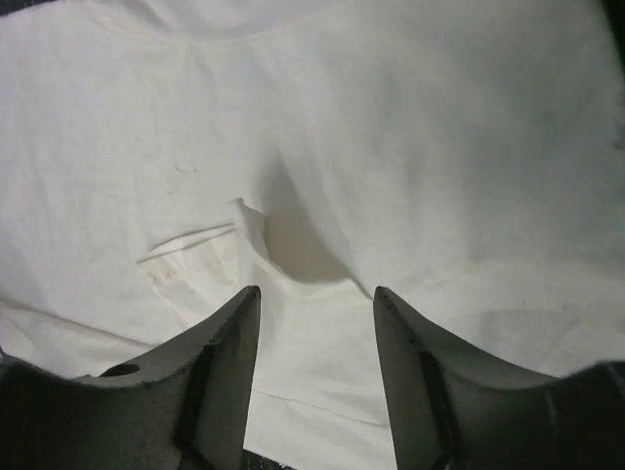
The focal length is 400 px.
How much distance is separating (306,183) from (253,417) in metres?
0.220

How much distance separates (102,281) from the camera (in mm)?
368

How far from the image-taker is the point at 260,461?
36.3cm

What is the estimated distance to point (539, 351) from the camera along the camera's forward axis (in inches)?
7.40

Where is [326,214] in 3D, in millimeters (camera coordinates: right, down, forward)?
(8, -11, 217)

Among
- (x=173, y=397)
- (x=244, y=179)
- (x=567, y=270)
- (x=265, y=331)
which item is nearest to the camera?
(x=173, y=397)

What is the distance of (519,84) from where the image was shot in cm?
14.9

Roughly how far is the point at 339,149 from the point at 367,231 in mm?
45

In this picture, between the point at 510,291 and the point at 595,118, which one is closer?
the point at 595,118

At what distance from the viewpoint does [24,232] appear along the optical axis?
410mm

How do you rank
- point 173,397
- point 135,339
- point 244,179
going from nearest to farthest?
point 173,397, point 244,179, point 135,339

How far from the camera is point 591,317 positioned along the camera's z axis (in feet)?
0.558

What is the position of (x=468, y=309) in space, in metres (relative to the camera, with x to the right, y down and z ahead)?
(0.079, 0.038, 0.198)

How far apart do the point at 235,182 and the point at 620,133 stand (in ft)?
0.614

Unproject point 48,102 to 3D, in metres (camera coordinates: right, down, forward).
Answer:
(-0.200, -0.100, 0.302)

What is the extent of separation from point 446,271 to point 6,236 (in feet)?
1.532

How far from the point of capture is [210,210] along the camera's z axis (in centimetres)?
26.0

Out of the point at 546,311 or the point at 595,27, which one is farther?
the point at 546,311

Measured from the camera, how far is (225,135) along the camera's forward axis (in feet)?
0.754

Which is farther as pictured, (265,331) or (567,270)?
(265,331)

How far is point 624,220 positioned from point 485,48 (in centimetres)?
8.5

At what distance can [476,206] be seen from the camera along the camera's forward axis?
6.91 inches

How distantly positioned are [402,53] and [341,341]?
16.7 centimetres
